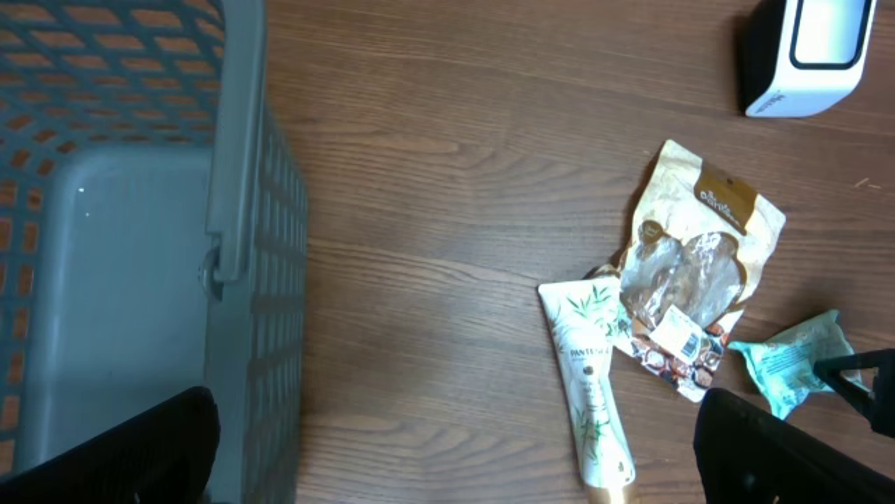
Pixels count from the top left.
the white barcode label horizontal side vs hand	right
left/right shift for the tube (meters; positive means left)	-0.130
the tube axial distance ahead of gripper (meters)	0.293
